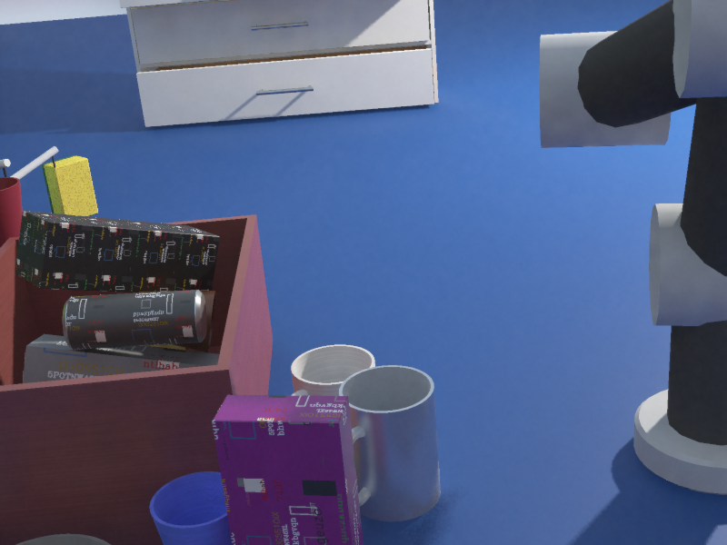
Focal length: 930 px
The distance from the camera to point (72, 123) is 255cm.
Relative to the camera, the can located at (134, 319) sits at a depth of 91cm.
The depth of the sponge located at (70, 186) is 140cm.
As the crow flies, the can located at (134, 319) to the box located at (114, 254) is 10cm.
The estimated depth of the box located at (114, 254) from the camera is 97cm.
